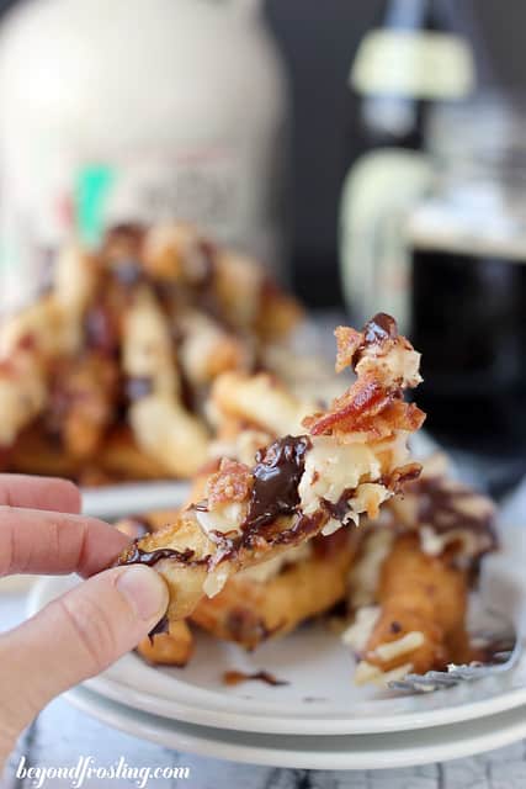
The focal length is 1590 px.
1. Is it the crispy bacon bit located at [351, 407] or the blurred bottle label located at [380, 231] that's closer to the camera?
the crispy bacon bit
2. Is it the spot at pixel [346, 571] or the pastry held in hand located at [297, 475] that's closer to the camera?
the pastry held in hand located at [297, 475]
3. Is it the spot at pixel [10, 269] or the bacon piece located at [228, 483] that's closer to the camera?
the bacon piece located at [228, 483]
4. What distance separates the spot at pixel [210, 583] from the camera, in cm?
42.6 cm
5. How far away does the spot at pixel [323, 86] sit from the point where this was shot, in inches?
46.3 in
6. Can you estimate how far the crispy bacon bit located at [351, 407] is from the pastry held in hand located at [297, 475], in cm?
2.4 cm
